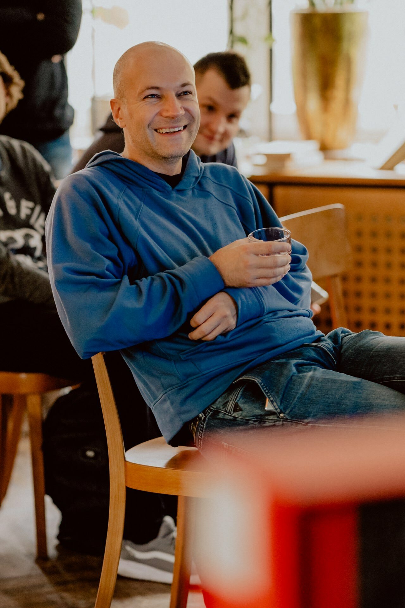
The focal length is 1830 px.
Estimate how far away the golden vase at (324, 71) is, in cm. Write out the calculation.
Endpoints: (327, 9), (323, 151)
Real size ≈ 34.9 cm
Apparent size = √((327 − 323)² + (151 − 9)²) = 142 px
Depth = focal length × real size / apparent size = 1830 × 34.9 / 142 = 449.8 cm
